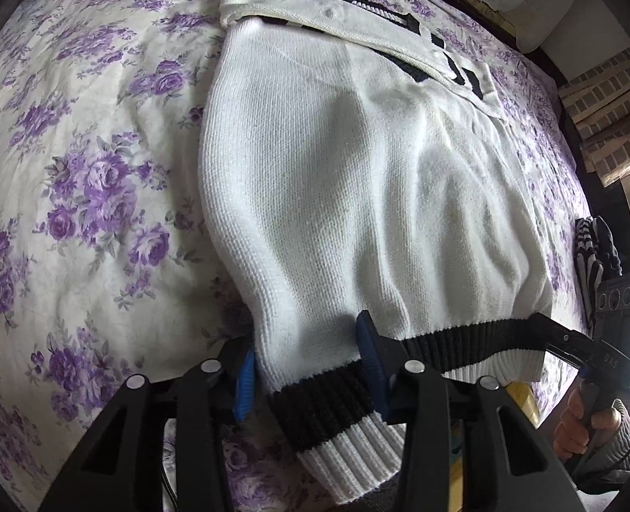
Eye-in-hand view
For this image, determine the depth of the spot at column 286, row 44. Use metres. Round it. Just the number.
0.15
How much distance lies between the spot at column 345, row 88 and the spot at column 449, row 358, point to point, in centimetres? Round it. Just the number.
18
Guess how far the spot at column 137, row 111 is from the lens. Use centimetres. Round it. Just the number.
11
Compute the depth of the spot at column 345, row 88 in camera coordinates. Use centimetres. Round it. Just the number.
15
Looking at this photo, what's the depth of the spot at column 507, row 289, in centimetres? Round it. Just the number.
15
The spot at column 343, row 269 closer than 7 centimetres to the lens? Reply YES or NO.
NO
